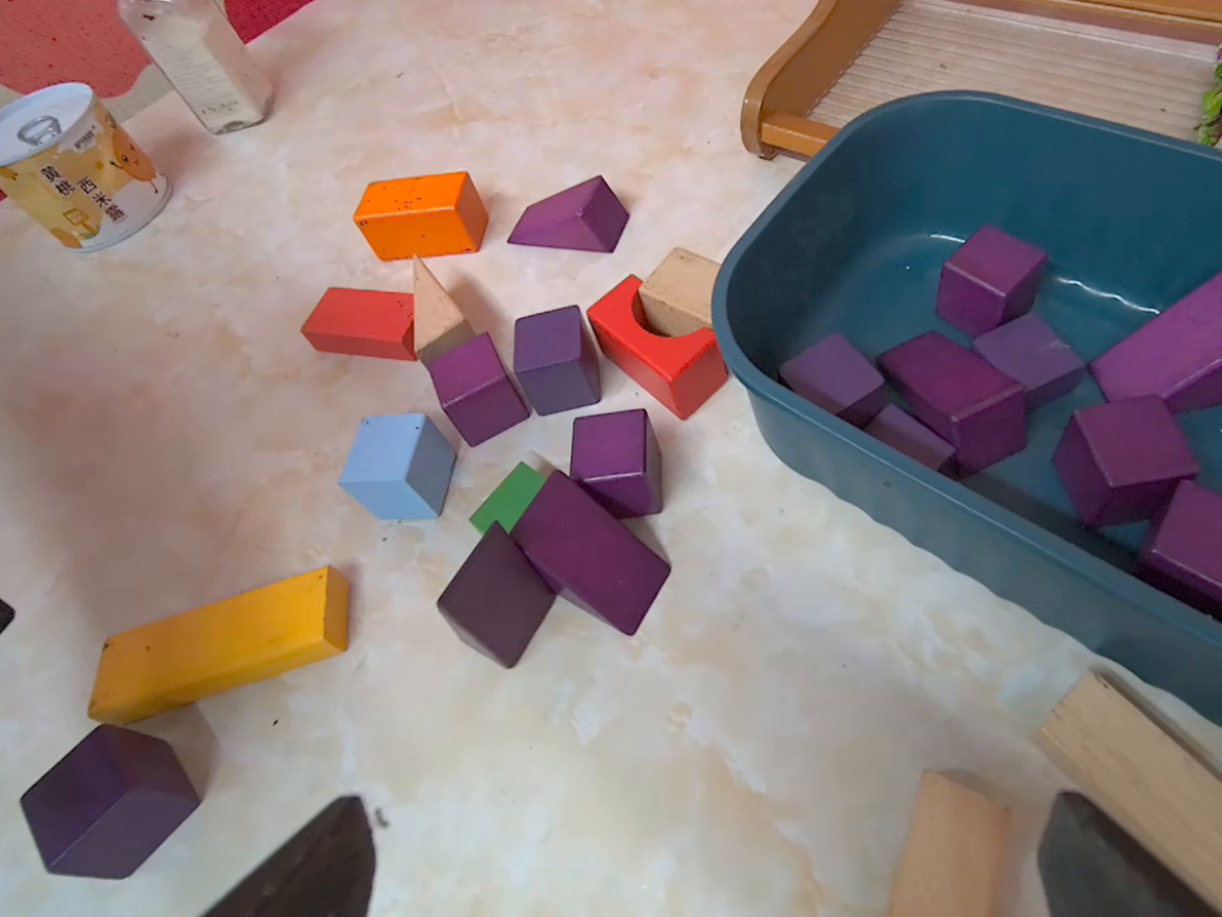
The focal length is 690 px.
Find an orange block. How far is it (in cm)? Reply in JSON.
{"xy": [424, 215], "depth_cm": 36.1}
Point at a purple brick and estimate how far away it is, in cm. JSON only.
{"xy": [1190, 356], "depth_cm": 24.6}
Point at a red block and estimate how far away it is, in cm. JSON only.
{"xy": [363, 322], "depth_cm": 34.1}
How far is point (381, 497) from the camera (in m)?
0.28
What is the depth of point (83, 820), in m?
0.22
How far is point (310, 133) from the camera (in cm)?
47.5
